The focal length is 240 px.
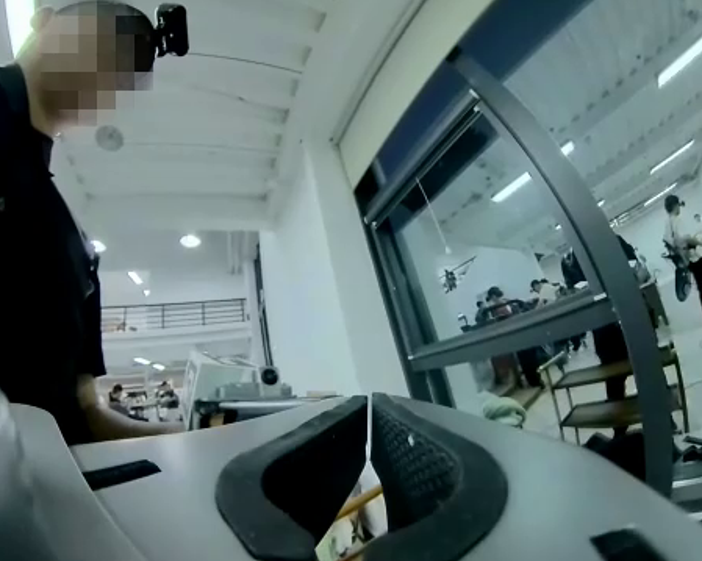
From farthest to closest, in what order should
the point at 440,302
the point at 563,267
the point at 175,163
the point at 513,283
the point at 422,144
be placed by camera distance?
the point at 175,163
the point at 440,302
the point at 422,144
the point at 513,283
the point at 563,267

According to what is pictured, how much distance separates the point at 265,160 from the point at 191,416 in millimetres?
2125

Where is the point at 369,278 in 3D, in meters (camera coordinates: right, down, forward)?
(0.094, -0.008, 1.181)

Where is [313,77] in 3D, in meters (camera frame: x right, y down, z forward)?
(-0.249, -1.256, 1.198)

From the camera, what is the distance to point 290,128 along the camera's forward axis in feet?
5.100

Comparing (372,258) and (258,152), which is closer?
(372,258)

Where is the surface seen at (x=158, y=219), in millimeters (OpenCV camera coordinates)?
(-1734, -548, 1790)

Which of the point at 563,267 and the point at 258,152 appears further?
the point at 258,152

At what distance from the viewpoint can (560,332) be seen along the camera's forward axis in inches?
19.74

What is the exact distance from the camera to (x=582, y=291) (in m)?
0.452

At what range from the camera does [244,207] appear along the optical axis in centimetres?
216.8

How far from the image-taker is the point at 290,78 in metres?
1.290

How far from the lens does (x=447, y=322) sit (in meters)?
0.975

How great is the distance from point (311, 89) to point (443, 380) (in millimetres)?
1850

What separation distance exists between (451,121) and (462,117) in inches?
1.73

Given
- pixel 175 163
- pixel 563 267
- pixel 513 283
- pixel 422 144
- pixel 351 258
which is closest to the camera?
pixel 563 267

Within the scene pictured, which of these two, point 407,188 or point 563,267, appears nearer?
point 563,267

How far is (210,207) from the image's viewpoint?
6.635 feet

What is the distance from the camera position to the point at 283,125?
1.609m

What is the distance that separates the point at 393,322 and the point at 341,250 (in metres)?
0.442

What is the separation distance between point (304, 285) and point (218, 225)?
1243mm

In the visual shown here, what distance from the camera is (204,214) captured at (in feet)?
6.485

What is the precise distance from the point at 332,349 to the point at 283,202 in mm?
1358
